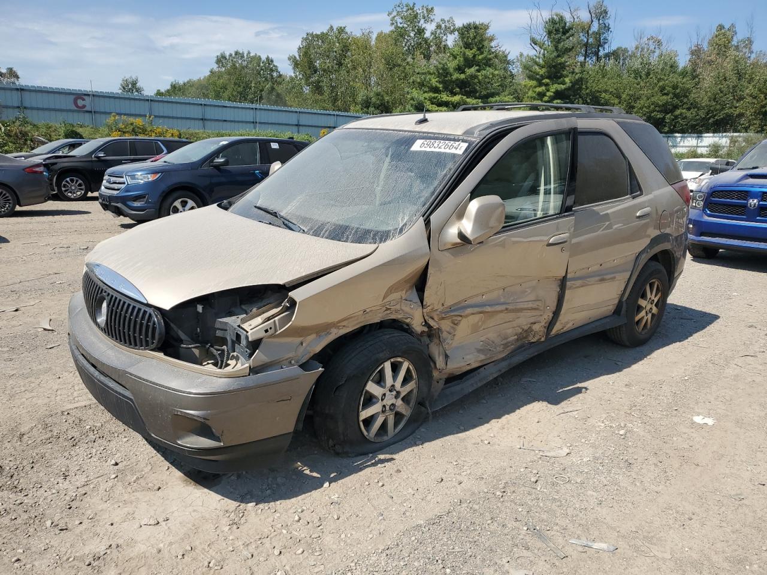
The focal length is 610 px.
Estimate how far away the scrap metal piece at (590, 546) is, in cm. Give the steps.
Opposite edges: (569, 541), (616, 549)
Actual size ≈ 23.2 cm
Size in the image = √((616 - 569)² + (549 - 541)²) = 48 px
Depth = focal length × actual size / size in the image = 610 × 23.2 / 48 = 294.8 cm
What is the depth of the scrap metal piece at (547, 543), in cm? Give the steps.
Opposite edges: (528, 524), (564, 558)
Actual size ≈ 24.4 cm
Size in the image = √((564 - 528)² + (558 - 524)²) = 50 px
Depth = focal length × actual size / size in the image = 610 × 24.4 / 50 = 297.7 cm
